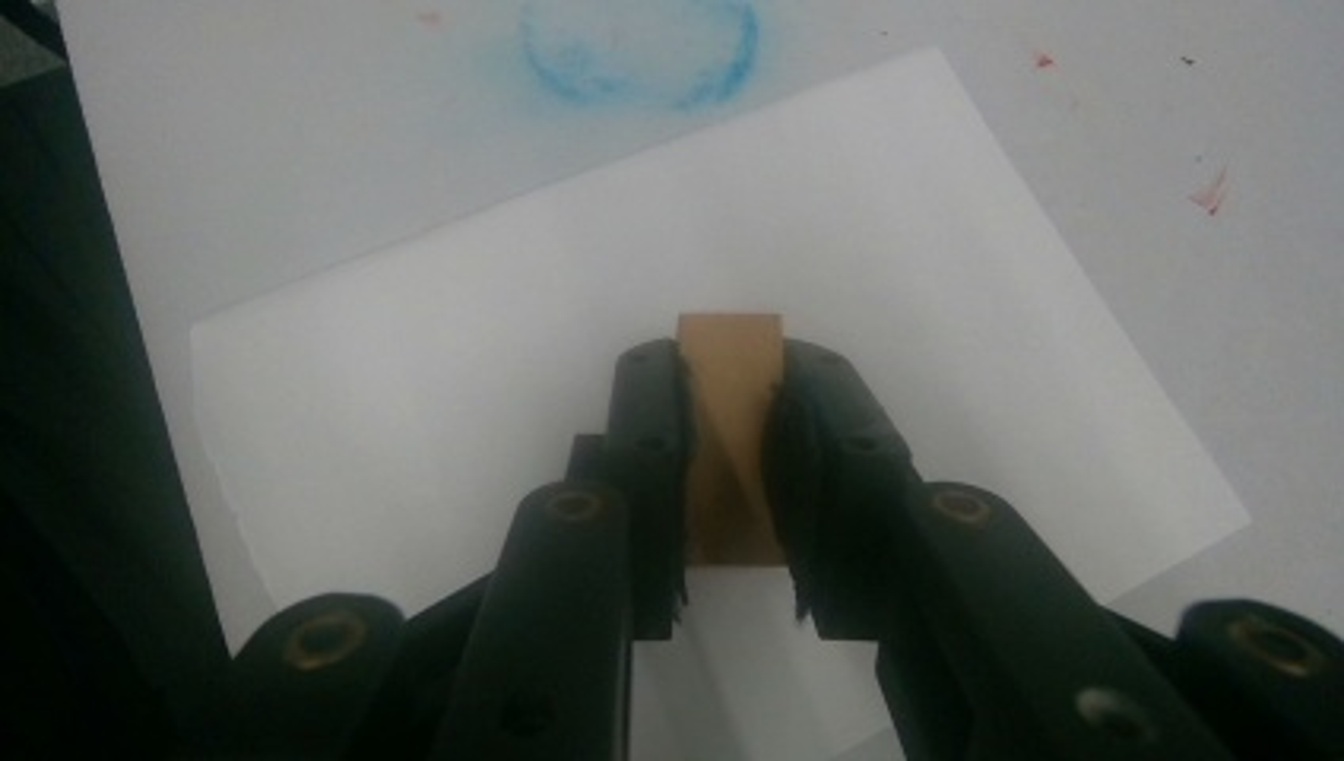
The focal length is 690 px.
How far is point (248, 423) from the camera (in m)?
0.11
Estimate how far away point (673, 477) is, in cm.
7.9
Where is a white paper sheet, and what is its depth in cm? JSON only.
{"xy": [404, 378], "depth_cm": 11.7}
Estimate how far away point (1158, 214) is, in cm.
13.5
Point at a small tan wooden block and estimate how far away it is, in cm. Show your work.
Pixel: (730, 340)
Endpoints: (730, 314), (733, 562)
Apparent size = √((733 - 730)² + (562 - 314)²) = 248 px
Actual size ≈ 3.4 cm
Depth = focal length · actual size / apparent size = 690 · 3.4 / 248 = 9.5 cm
